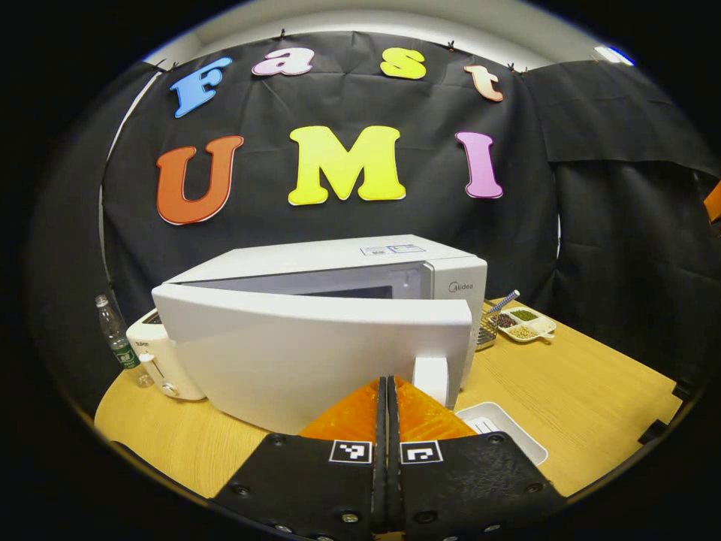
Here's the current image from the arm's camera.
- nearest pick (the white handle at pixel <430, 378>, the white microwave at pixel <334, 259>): The white handle
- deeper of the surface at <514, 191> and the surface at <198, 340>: The surface at <514, 191>
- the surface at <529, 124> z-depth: 24.6 inches
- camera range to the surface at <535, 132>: 24.9 inches
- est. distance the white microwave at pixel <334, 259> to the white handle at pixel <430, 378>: 8.0 inches
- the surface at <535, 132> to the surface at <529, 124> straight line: 1.8 inches
